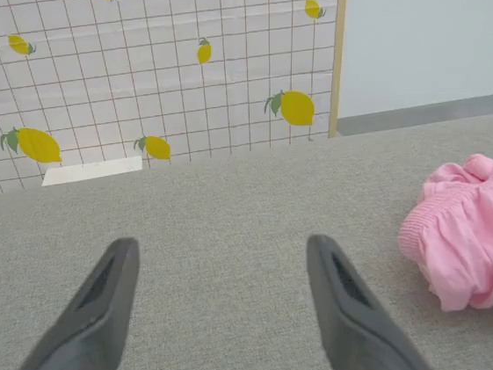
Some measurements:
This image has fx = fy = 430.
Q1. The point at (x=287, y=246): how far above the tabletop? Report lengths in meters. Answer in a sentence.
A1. It's 0.000m up.

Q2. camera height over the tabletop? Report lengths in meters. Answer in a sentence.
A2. The camera is at 0.228m.

